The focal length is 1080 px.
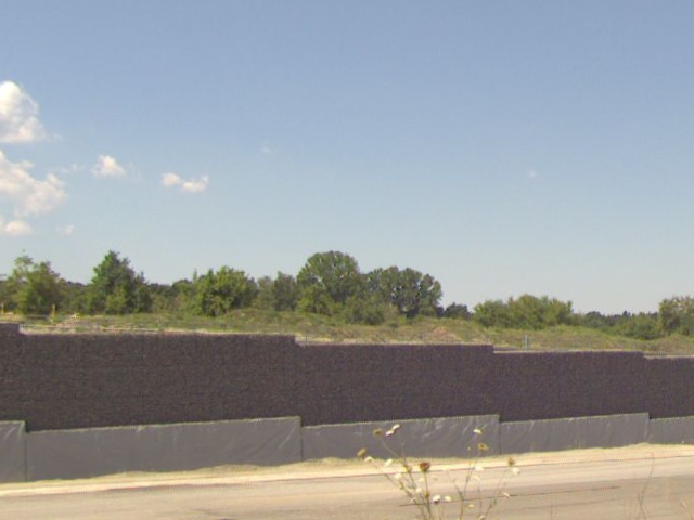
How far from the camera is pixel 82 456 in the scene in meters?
35.7

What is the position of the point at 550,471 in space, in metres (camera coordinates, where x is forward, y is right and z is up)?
(34.62, 6.73, -6.72)

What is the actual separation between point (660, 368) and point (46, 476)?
30.6 meters

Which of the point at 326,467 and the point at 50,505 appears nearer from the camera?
the point at 50,505

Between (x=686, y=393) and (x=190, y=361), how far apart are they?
90.4ft

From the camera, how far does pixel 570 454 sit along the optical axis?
4276 centimetres

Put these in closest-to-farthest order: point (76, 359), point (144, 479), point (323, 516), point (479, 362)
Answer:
point (323, 516)
point (144, 479)
point (76, 359)
point (479, 362)

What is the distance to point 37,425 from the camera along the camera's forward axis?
35.3 metres

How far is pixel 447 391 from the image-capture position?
4472cm

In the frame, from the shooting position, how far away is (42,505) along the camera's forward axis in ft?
85.4

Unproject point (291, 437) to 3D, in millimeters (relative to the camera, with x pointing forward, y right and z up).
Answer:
(40042, -1983, -6326)

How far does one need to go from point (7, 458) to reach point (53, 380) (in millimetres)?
2754

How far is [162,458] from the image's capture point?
37.2 metres

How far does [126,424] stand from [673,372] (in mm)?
28796

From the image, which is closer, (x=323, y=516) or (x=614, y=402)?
(x=323, y=516)

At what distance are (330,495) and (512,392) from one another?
20.4 meters

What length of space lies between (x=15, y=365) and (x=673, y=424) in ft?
105

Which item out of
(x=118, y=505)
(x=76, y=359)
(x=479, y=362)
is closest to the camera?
(x=118, y=505)

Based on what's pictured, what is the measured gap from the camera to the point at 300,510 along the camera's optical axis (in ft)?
79.7

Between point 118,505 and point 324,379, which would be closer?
point 118,505

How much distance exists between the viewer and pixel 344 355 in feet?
138

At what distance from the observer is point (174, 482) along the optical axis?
1261 inches

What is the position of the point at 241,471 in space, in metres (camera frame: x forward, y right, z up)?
(34.94, -3.33, -6.57)
